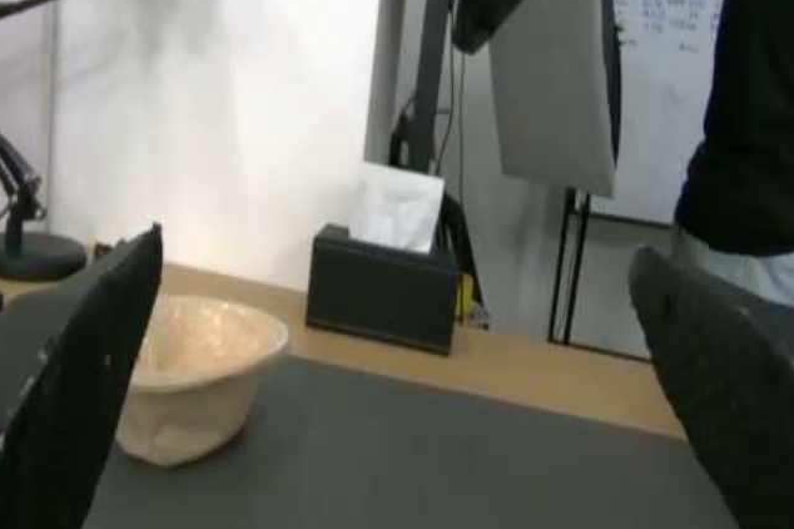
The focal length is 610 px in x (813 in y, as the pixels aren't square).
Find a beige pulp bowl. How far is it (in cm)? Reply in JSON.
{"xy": [170, 400], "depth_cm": 43.9}
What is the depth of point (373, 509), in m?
0.477
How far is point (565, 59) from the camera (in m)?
1.870
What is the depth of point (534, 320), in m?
3.168
